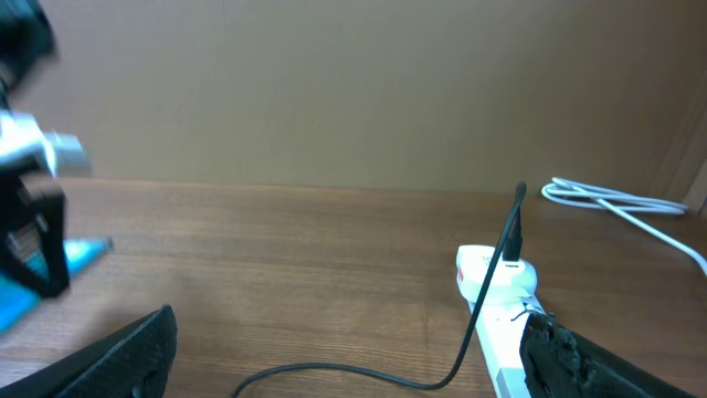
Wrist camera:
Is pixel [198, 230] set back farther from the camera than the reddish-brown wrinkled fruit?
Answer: I don't see the reddish-brown wrinkled fruit anywhere in the frame.
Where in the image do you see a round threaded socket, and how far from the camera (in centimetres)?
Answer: I can't spot any round threaded socket.
